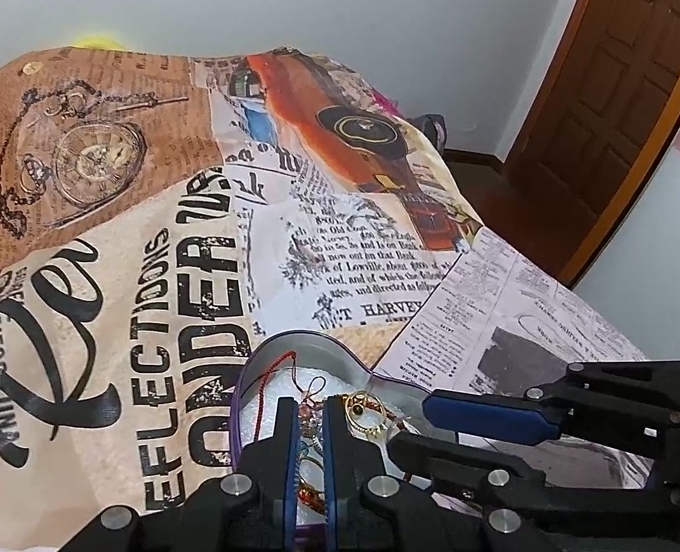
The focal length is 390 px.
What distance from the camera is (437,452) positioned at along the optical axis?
12.4 cm

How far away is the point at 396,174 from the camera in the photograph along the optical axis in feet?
1.958

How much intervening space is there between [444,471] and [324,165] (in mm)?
490

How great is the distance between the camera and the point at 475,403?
0.474 ft

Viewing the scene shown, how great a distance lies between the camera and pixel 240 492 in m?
0.071

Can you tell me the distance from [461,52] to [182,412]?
6.292 feet

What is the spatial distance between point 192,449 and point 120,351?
0.231 ft

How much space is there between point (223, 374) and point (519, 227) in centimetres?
186.9

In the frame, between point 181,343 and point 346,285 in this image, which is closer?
point 181,343

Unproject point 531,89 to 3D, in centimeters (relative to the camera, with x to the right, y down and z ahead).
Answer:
(108.5, -106.6, 183.0)

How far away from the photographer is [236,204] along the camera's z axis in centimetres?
30.4

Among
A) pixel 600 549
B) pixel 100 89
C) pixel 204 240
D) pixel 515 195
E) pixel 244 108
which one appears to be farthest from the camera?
pixel 515 195

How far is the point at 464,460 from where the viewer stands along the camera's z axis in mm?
117

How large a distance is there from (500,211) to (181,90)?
1.690m

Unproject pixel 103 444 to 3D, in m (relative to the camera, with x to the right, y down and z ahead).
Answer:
(-0.113, 0.079, 0.149)

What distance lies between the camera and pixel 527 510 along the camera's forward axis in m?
0.085

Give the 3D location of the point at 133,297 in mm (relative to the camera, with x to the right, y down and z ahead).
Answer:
(-127, 11, 216)

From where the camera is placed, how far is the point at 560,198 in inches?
71.13

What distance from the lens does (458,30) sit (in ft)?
4.825

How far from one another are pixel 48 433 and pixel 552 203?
2.202 meters

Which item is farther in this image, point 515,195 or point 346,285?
point 515,195

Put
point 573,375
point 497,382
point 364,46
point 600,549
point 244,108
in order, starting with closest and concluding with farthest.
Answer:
point 600,549
point 573,375
point 497,382
point 244,108
point 364,46

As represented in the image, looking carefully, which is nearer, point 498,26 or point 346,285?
point 346,285
